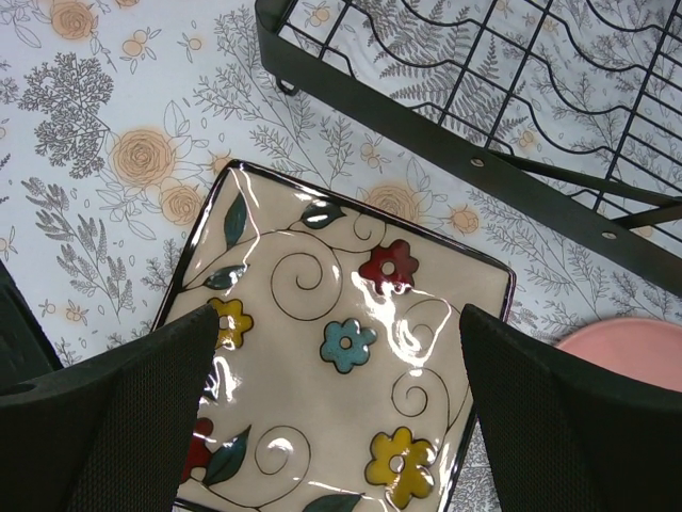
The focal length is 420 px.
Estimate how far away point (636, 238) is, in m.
0.24
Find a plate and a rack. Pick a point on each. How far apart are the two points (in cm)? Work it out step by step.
Plate: pixel (335, 408), depth ≈ 27.2 cm
Rack: pixel (309, 61), depth ≈ 23.2 cm
Gap across the image ≈ 20.7 cm
Depth gap = 27.2 - 23.2 = 4.0 cm
Straight-line distance = √(gap across the image² + depth gap²) = √(20.7² + 4.0²) = 21.1 cm
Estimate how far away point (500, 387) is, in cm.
10.9
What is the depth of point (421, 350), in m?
0.28
